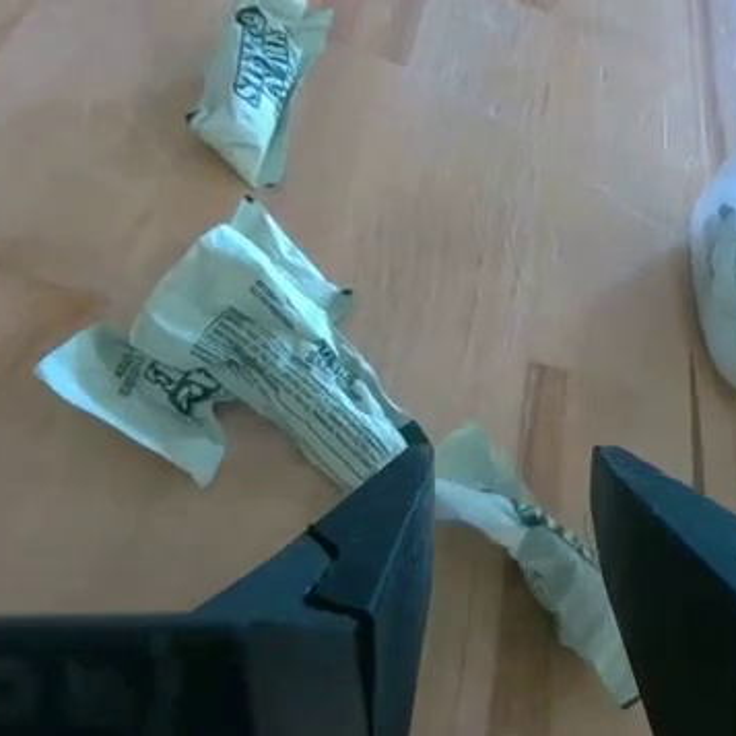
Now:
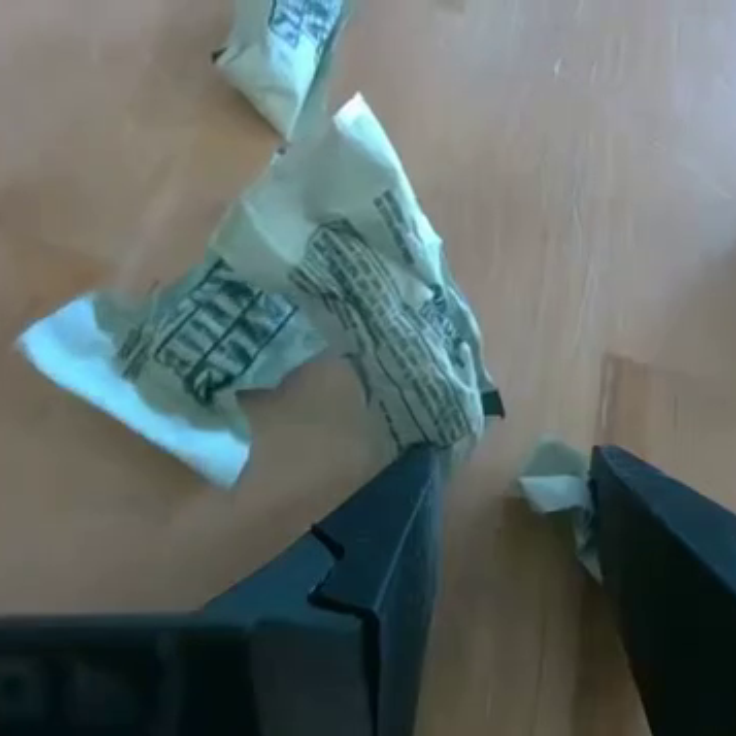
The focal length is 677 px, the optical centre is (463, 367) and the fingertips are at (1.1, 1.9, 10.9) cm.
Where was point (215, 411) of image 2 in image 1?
[195, 420]
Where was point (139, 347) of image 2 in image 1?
[131, 367]
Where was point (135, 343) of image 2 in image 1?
[127, 365]
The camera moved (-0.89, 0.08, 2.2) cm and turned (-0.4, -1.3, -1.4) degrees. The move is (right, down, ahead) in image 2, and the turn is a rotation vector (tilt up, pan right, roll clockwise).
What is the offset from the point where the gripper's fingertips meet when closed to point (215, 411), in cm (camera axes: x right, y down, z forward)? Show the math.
In image 1: (195, 420)
Lens distortion: small
Without the rotation = (195, 420) rotated by (0.4, 1.3, 1.4) degrees = (212, 408)
Parallax in x = 212 - 215 = -3 px, too small to triangulate
Estimated depth ~ 9.8 cm
Right of the camera = (x - centre x) * depth / focal length = (215 - 463) * 9.8 / 677 = -3.6 cm
Down from the camera = (y - centre y) * depth / focal length = (411 - 367) * 9.8 / 677 = 0.6 cm
From the fingertips = (right, down, depth) - fingertips = (-3.6, 0.6, 9.8) - (1.1, 1.9, 10.9) = (-4.7, -1.3, -1.1) cm
Between the fingers? maybe
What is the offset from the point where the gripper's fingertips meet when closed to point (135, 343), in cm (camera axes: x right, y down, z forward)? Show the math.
In image 1: (127, 365)
Lens distortion: small, but the parallax is too slight for a reliable depth
Estimated depth ~ 9.4 cm
Right of the camera = (x - centre x) * depth / focal length = (135 - 463) * 9.4 / 677 = -4.6 cm
Down from the camera = (y - centre y) * depth / focal length = (343 - 367) * 9.4 / 677 = -0.3 cm
From the fingertips = (right, down, depth) - fingertips = (-4.6, -0.3, 9.4) - (1.1, 1.9, 10.9) = (-5.7, -2.2, -1.5) cm
Between the fingers? no
